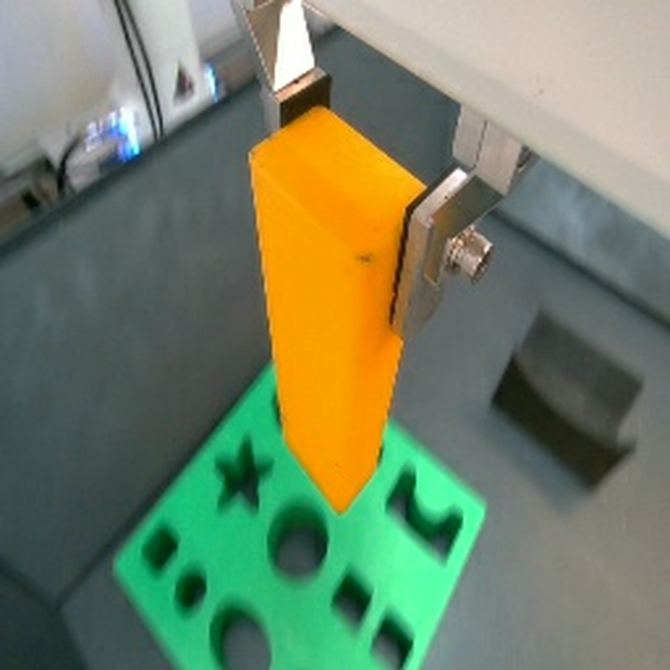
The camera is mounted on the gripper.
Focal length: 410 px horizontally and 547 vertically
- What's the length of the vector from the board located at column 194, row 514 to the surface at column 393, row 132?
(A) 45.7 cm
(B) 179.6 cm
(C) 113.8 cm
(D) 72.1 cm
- (A)
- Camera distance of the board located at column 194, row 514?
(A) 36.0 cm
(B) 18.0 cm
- (A)
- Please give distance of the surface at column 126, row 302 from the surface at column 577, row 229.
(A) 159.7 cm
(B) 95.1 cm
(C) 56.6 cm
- (C)
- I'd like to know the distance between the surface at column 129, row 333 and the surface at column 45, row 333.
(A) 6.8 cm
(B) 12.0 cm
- (A)
